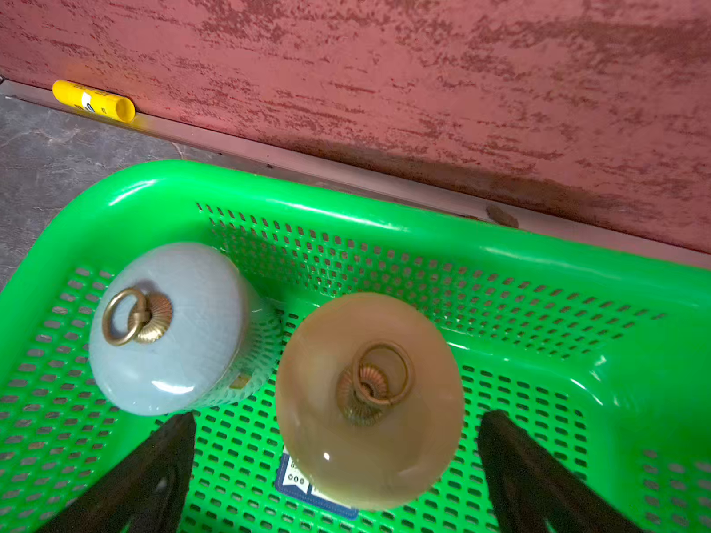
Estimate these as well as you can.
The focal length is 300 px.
How far must I push the gripper forward so the fingertips line up with the label near 293,485 (centimetres)?
4.9 cm
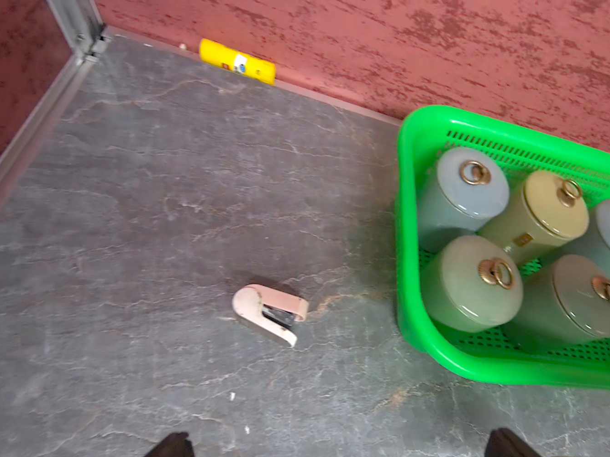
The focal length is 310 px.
How far must I push the gripper forward so the fingertips line up with the pink stapler (centimetres)?
17.6 cm
